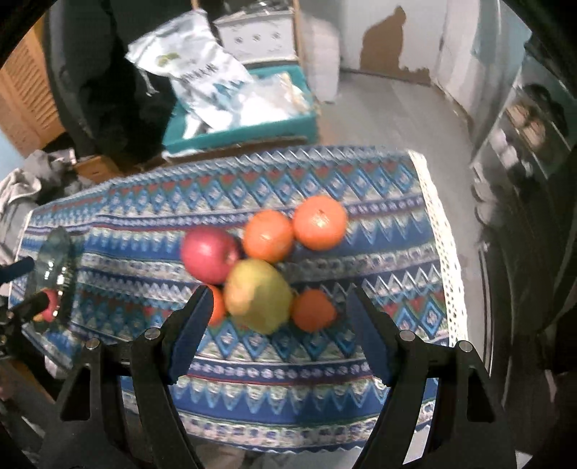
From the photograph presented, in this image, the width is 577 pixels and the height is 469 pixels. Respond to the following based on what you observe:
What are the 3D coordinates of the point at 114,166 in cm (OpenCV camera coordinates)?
(-72.1, -29.6, 75.0)

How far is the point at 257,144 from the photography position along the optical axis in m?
0.461

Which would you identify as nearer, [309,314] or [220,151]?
[309,314]

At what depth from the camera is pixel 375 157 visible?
0.306 metres

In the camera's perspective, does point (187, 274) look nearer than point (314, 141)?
Yes

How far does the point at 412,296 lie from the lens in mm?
229

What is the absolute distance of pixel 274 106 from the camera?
1.441 feet

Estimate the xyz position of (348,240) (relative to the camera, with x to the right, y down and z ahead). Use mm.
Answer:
(92, 9, 283)

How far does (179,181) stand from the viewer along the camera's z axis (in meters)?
0.338

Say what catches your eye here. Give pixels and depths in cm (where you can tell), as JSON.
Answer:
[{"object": "apple", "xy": [209, 254], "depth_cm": 23.3}, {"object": "mango", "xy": [258, 294], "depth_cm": 21.4}, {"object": "glass bowl", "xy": [54, 267]}]

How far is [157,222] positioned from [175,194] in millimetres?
54

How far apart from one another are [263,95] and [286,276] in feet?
1.285

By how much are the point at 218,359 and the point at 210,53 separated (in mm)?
653

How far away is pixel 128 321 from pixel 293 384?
9.69 inches

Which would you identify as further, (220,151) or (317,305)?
(220,151)

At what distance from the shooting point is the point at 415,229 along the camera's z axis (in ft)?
0.848

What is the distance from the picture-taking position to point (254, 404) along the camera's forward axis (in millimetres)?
194

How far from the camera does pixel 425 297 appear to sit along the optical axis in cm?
22.2
